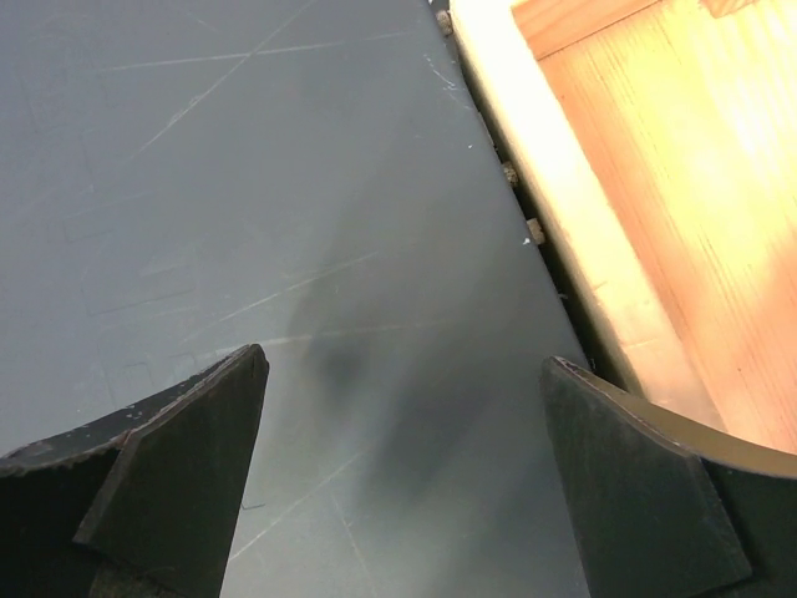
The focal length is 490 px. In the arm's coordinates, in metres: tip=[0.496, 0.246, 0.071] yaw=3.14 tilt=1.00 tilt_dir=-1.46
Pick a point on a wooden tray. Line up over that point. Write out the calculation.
Wooden tray: pixel (645, 115)
Where the gripper would land: (405, 367)
Gap right in the image ≈ 0.090 m
Gap up in the image ≈ 0.096 m
Image right, in the arm's axes = (cos(yaw), sin(yaw)) = (cos(3.14), sin(3.14)) = (-1.000, 0.002)
Image up, in the arm's axes = (-sin(yaw), cos(yaw)) = (-0.002, -1.000)
Move = gap right · image right + gap up · image up = 0.090 · (-1.000, 0.002) + 0.096 · (-0.002, -1.000) = (-0.090, -0.096) m
New position = tip + move = (0.496, 0.246) + (-0.090, -0.096) = (0.406, 0.150) m
Length of the move = √((-0.090)² + (-0.096)²) = 0.132 m
Lined up to begin with (within 0.02 m)? 0.132 ≥ 0.02, so no
